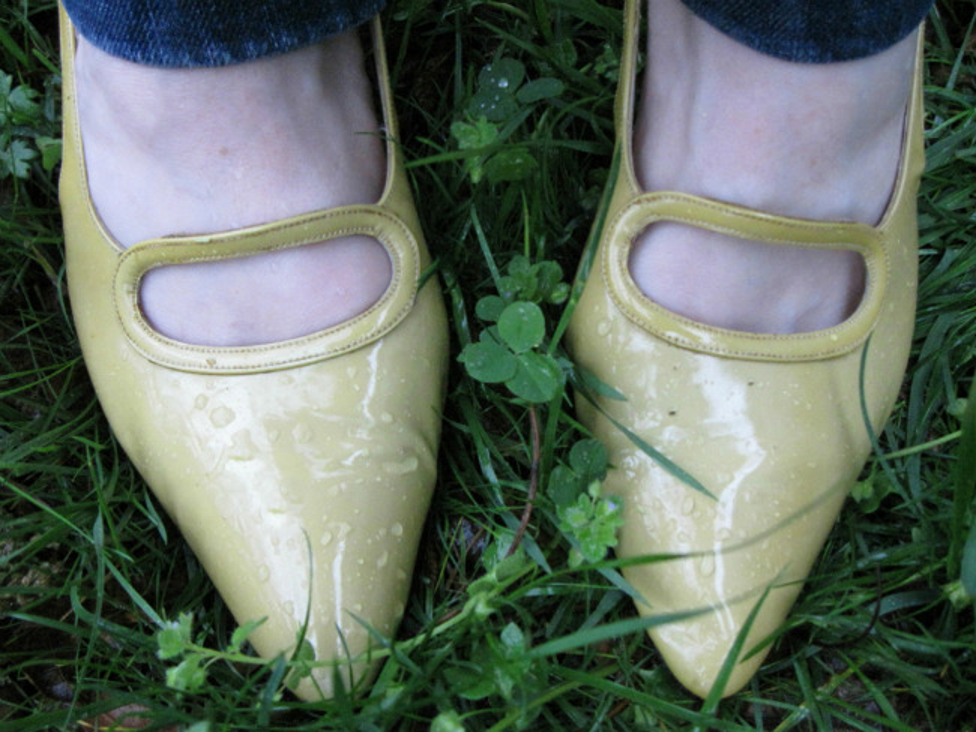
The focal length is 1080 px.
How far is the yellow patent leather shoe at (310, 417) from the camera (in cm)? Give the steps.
Opposite edges: (375, 21), (375, 645)
Real size across the view ≈ 13.6 cm
Size in the image = 645 − 21 = 624 px
Distance from the camera = focal length × real size / size in the image = 1080 × 13.6 / 624 = 23.5 cm
